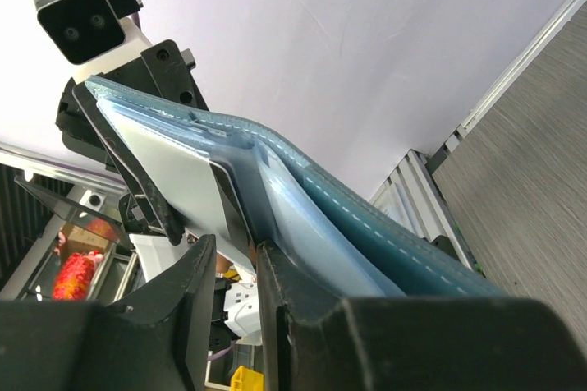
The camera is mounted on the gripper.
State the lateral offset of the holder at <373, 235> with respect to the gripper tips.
40 mm to the right
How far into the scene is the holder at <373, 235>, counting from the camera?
100 mm
